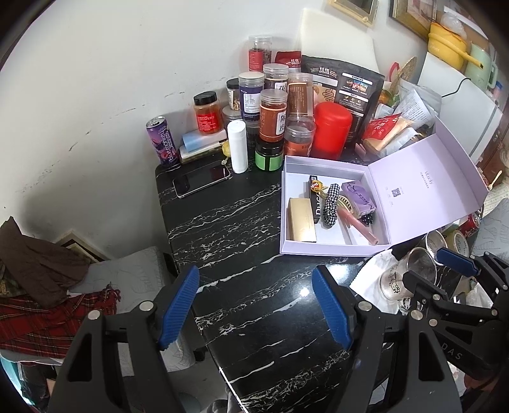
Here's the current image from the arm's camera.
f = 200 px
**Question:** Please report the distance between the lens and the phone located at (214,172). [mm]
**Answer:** Somewhere near 487mm.

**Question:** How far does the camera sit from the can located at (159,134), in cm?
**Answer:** Roughly 41.7cm from the viewpoint.

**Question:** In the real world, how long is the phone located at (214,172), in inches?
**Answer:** About 5.7in, I think.

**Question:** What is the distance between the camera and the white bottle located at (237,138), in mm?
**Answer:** Roughly 397mm from the viewpoint.

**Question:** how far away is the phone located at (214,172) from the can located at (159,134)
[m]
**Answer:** The distance is about 0.178m.

